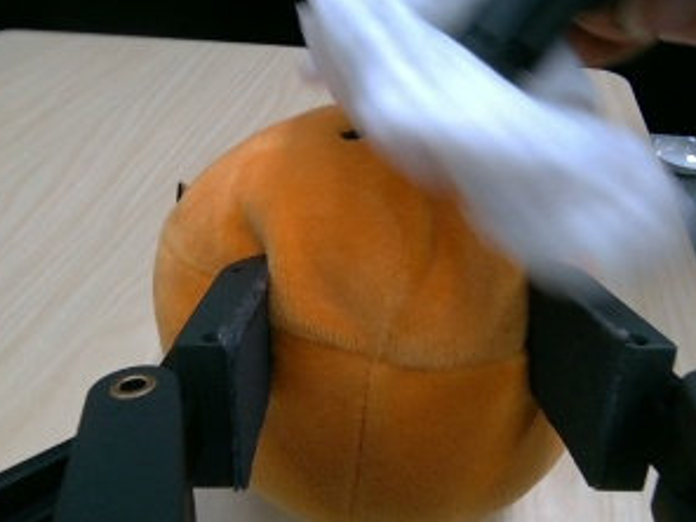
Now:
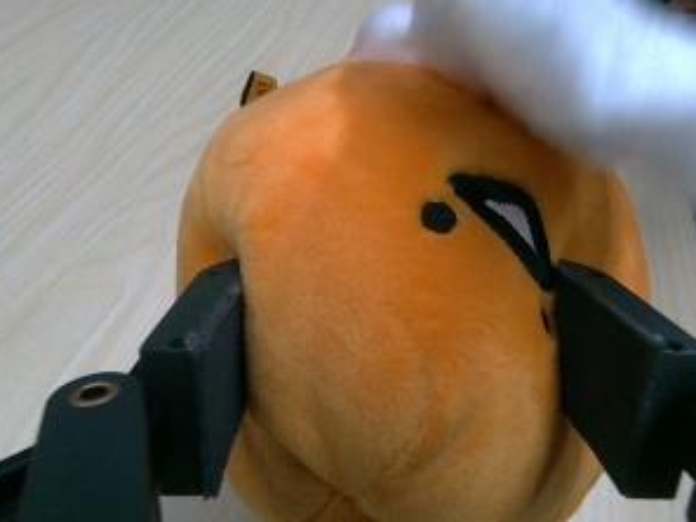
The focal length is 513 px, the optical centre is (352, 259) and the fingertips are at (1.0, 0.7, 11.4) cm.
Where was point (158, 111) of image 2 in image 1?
[168, 181]
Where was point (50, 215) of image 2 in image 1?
[71, 287]
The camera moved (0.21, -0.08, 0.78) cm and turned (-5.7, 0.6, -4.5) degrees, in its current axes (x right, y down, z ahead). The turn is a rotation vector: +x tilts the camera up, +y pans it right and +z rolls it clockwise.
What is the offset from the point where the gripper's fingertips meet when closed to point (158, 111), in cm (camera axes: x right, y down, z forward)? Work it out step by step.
In image 1: (168, 181)
Lens distortion: small
With the camera's turn undone = (168, 181) rotated by (5.7, -0.6, 4.5) degrees = (167, 113)
Shift in x = 167 − 158 = 9 px, too small to triangulate
Depth ≈ 28.4 cm
Right of the camera = (x − centre x) × depth / focal length = (158 − 352) × 28.4 / 513 = -10.7 cm
Down from the camera = (y − centre y) × depth / focal length = (111 − 259) × 28.4 / 513 = -8.2 cm
From the fingertips = (right, down, depth) − fingertips = (-10.7, -8.2, 28.4) − (1.0, 0.7, 11.4) = (-11.7, -8.9, 17.0) cm
Between the fingers? no
